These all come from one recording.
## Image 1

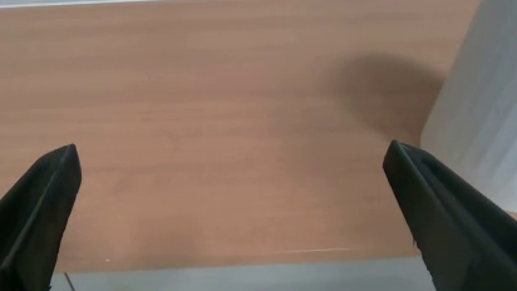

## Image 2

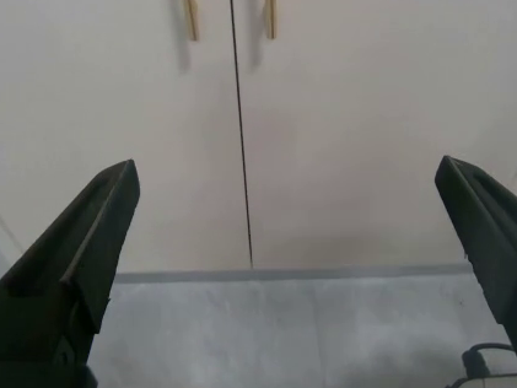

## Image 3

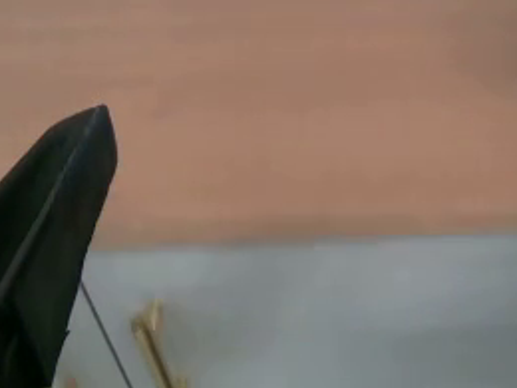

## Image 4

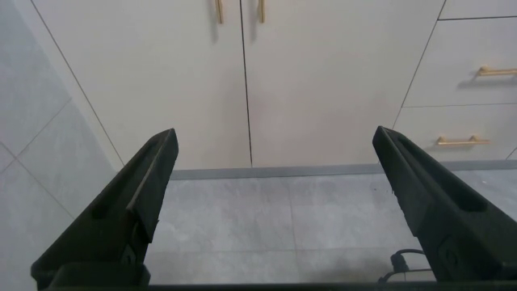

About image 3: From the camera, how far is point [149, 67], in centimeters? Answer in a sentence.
From the look of it, point [149, 67] is 40.8 cm from the camera.
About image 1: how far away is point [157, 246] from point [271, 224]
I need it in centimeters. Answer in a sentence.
The distance of point [271, 224] from point [157, 246] is about 10.9 cm.
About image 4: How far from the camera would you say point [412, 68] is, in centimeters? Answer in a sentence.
Point [412, 68] appears at a camera distance of 66.0 cm.
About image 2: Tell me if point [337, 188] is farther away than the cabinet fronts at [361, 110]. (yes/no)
yes
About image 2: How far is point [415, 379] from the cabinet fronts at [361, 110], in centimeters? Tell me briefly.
Straight-line distance, point [415, 379] to the cabinet fronts at [361, 110]: 54.5 cm.
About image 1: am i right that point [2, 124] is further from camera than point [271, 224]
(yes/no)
yes
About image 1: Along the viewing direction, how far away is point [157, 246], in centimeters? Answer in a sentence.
Point [157, 246] has a depth from the camera of 36.0 cm.
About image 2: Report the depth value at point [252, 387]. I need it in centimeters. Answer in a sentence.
The distance between the camera and point [252, 387] comes out to 76.1 cm.
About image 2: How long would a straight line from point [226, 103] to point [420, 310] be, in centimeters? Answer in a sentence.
Point [420, 310] lies at a distance from point [226, 103] of about 63.2 cm.
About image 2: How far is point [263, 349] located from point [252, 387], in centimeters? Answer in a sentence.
Point [252, 387] lies at a distance from point [263, 349] of about 7.6 cm.
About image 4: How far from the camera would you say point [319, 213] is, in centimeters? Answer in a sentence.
The range from the camera to point [319, 213] is 90.4 cm.
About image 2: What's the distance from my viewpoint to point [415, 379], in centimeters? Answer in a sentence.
Point [415, 379] lies at roughly 75.9 cm from the camera.
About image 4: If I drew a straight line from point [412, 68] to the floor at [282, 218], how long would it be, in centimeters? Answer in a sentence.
The distance separating point [412, 68] and the floor at [282, 218] is roughly 59.0 cm.
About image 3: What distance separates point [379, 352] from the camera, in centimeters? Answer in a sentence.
Measured from the camera, point [379, 352] is 43.3 cm away.
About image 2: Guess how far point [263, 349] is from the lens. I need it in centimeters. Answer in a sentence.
Point [263, 349] lies at roughly 81.0 cm from the camera.
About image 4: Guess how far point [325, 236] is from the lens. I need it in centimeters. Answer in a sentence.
The estimated depth of point [325, 236] from the camera is 85.0 cm.
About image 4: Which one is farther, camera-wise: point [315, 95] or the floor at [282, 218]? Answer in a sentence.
Of point [315, 95] and the floor at [282, 218], the one farther from the camera is the floor at [282, 218].
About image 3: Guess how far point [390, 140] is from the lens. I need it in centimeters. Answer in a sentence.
The depth of point [390, 140] is 34.3 cm.
